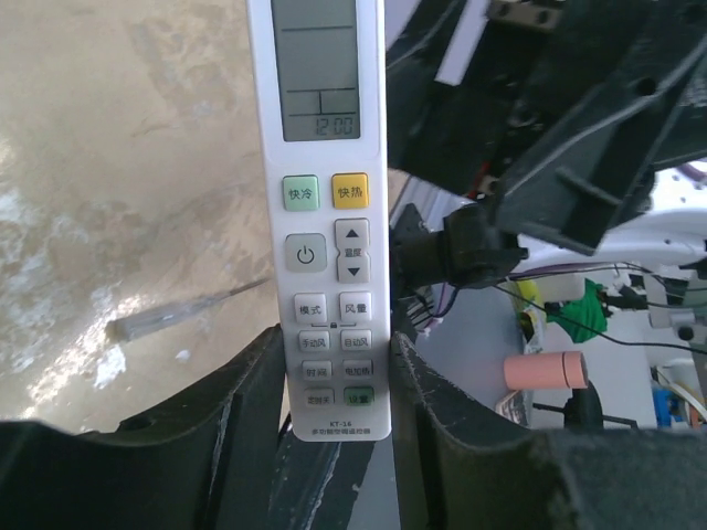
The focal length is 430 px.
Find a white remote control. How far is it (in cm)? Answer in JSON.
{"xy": [317, 49], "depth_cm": 10.8}
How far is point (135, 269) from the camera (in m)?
0.274
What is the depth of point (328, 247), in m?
0.127
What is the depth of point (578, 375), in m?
0.733
